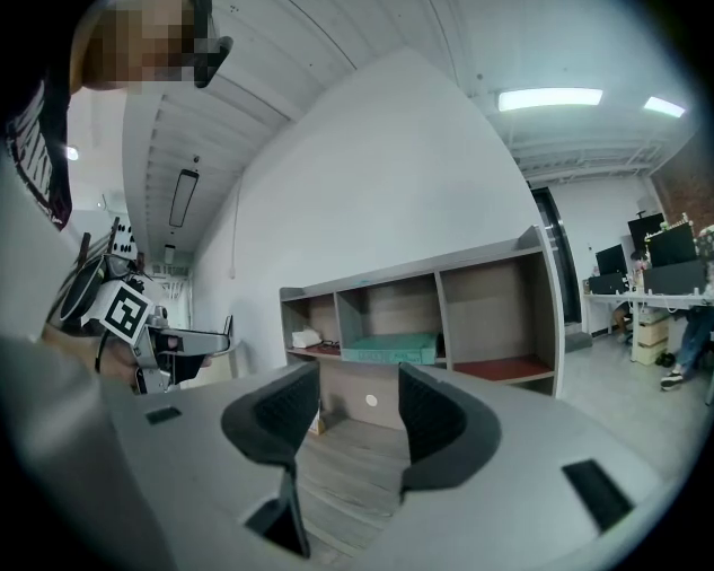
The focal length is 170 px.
> Which is farther from the spot the photo was taken from, pixel column 509, row 352 or pixel column 320, row 326?
pixel column 320, row 326
> Which is farther from the spot the photo was taken from, pixel column 301, row 176 or pixel column 368, row 271?
pixel column 301, row 176
> So how far is pixel column 509, row 352 from pixel column 301, row 176 in centimeters?
123.2 centimetres
> I need to know: is pixel column 376, row 369 over 81 centimetres from the camera? Reply YES or NO.
NO
